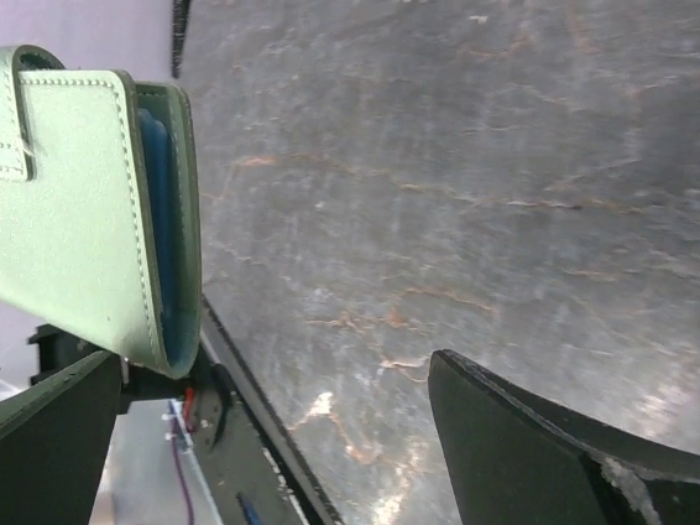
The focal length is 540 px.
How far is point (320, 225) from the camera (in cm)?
36.5
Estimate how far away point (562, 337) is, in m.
0.211
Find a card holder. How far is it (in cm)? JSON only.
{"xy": [35, 136], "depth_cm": 13.6}
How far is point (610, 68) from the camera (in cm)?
19.5
